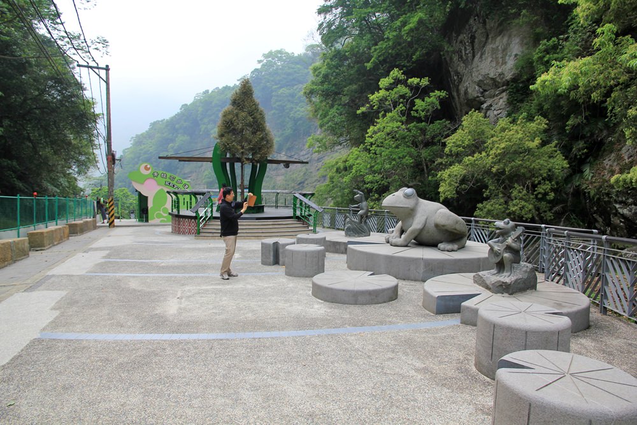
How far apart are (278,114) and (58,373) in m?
72.7

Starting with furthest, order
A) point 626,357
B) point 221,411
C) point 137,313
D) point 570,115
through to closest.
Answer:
1. point 570,115
2. point 137,313
3. point 626,357
4. point 221,411

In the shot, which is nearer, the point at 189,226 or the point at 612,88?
the point at 612,88

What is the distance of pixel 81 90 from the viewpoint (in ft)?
68.1

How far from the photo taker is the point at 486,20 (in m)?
17.0

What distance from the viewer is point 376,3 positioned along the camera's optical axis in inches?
797

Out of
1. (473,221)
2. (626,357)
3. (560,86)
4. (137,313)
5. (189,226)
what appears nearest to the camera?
(626,357)

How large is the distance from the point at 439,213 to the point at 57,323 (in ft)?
21.6

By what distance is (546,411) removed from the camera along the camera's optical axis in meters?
2.04

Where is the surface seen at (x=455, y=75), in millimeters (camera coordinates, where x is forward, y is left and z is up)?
(18891, -6934, 6950)

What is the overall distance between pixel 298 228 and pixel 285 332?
1162cm

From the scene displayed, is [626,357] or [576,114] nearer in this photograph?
[626,357]

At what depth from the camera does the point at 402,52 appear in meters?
19.2

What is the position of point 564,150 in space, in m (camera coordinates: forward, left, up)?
(13.01, -8.60, 2.16)

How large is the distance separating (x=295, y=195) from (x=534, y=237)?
10.3 metres

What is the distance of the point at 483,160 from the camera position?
12.1 meters

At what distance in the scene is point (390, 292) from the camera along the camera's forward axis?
18.8 feet

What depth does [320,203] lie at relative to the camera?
2706cm

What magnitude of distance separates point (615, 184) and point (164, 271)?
10.3 metres

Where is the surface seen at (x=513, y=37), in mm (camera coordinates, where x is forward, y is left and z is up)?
(15898, -8338, 7454)

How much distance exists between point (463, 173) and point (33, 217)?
48.8ft

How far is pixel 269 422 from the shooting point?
8.61ft

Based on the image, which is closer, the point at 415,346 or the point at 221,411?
the point at 221,411
